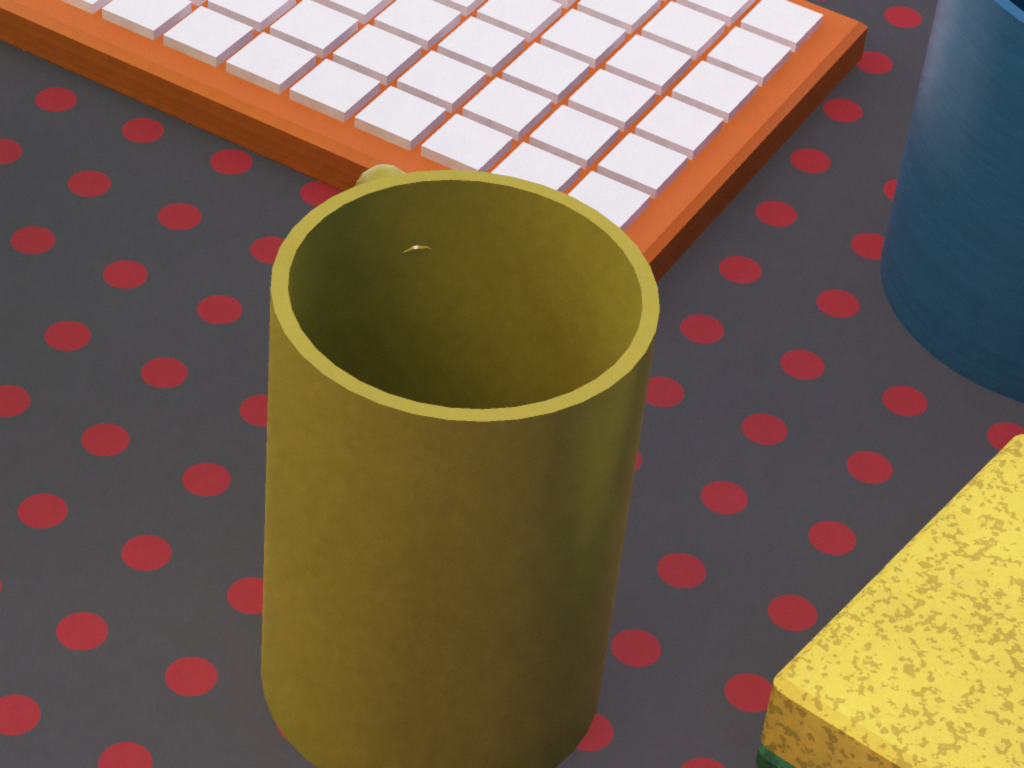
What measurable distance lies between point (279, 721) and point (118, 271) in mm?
143

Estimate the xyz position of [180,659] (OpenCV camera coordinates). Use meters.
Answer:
(-0.066, 0.055, 0.520)

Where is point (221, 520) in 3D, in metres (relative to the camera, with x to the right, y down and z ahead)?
(-0.061, 0.029, 0.550)

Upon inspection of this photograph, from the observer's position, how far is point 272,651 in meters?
0.500

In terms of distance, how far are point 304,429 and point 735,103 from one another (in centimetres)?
23.1

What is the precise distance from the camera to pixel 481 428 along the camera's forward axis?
1.420ft

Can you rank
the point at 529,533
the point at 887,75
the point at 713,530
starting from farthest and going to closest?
the point at 887,75, the point at 713,530, the point at 529,533

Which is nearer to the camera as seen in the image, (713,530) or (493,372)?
(493,372)

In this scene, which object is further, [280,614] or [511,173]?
[511,173]

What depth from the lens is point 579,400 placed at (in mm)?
438

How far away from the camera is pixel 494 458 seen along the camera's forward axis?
0.438 meters

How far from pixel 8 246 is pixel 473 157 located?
0.111 m

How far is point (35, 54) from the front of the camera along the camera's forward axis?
0.665 meters

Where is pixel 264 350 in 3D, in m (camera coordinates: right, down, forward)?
(-0.056, -0.008, 0.591)

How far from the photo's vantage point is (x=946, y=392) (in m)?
0.599

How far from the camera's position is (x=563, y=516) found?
0.455 metres

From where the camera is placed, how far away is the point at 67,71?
0.664m

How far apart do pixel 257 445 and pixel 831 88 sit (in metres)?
0.200

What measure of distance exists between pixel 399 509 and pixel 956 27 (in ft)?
0.637

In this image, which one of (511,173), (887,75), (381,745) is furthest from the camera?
(887,75)

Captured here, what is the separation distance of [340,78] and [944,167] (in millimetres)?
153

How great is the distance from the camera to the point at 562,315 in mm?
493
